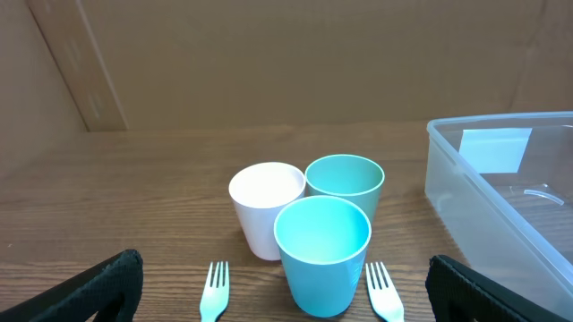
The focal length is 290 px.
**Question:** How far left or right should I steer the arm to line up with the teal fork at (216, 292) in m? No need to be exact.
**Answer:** 0.07 m to the left

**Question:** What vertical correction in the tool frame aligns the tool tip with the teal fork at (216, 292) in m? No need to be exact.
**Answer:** 0.16 m down

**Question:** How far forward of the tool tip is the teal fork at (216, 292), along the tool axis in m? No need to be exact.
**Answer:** 0.12 m

